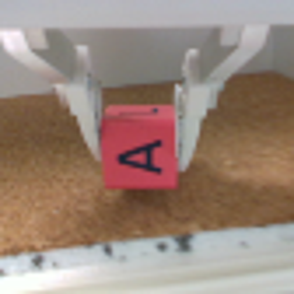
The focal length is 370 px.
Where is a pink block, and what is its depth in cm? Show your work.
Pixel: (138, 141)
Edges: (103, 147), (173, 147)
Apparent size = 173 - 103 = 70 px
True size ≈ 3.6 cm
Distance from the camera = focal length × true size / apparent size = 370 × 3.6 / 70 = 19.0 cm
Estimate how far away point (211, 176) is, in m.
0.21
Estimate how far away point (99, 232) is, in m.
0.17
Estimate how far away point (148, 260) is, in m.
0.17
